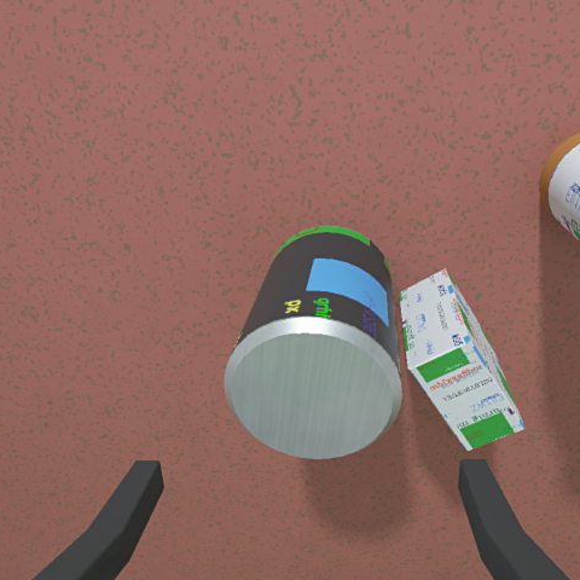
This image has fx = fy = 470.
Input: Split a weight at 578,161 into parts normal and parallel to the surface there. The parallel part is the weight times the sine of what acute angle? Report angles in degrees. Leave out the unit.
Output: 90
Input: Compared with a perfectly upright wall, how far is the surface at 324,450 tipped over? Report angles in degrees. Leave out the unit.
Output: 90
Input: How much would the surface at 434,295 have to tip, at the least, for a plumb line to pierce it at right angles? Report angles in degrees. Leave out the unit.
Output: 90
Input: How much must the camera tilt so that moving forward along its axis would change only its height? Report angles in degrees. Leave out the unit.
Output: 29
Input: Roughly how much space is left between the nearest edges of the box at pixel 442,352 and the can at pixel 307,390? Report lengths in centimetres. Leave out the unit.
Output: 0.6
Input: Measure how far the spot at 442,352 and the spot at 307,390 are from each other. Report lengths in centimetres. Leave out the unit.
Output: 6.7
